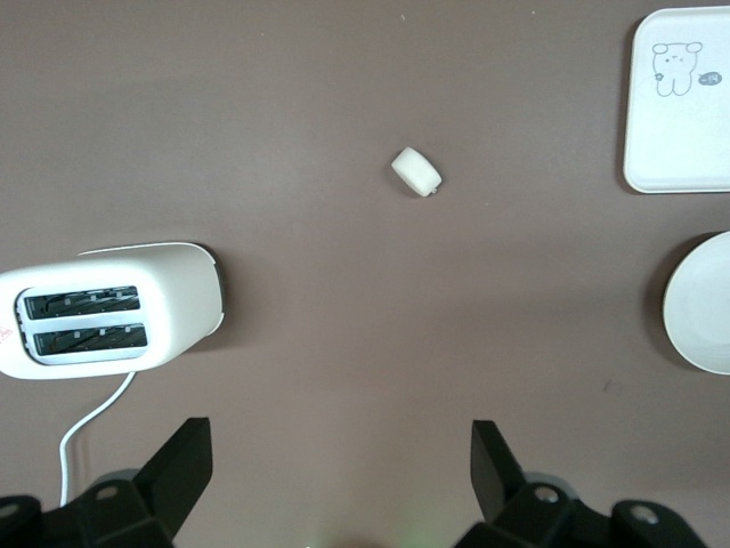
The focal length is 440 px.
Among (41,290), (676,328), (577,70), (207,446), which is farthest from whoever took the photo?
(676,328)

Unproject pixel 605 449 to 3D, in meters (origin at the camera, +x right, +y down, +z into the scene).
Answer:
(0.351, 0.252, 0.650)

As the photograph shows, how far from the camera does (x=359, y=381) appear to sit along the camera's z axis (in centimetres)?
64.5

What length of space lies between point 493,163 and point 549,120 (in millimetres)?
90

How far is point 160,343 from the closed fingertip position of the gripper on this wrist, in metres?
0.38

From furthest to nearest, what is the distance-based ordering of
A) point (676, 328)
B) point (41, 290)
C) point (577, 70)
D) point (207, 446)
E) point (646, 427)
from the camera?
1. point (646, 427)
2. point (676, 328)
3. point (577, 70)
4. point (41, 290)
5. point (207, 446)

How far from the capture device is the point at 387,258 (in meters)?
0.61

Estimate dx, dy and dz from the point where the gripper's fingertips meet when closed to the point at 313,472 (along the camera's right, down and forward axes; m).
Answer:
(-0.074, 0.233, 0.509)

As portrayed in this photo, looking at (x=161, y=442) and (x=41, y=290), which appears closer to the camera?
(x=41, y=290)

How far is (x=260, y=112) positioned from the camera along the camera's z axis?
587 mm

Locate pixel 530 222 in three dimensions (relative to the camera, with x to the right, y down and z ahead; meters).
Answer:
(0.220, -0.077, 0.599)

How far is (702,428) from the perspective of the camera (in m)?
0.64

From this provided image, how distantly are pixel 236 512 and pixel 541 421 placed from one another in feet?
1.60

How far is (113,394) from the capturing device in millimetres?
661

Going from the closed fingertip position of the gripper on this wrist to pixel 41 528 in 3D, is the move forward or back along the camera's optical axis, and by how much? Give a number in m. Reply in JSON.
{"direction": "back", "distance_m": 0.065}

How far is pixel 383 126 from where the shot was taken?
1.917ft

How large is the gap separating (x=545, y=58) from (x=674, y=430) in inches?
21.91

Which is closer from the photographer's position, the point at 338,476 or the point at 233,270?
the point at 233,270

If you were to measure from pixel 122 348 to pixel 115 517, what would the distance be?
0.46m

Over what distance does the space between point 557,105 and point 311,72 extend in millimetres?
323

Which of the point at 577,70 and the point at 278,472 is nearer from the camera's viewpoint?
the point at 577,70

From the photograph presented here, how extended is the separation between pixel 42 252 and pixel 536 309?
0.71 m

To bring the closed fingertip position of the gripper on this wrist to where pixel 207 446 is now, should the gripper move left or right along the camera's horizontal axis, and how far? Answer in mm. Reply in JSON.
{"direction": "left", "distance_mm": 45}

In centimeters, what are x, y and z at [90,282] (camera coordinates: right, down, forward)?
(-29.6, 0.4, 46.7)

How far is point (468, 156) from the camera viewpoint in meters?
0.59

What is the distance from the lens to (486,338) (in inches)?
24.70

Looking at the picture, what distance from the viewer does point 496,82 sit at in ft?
1.87
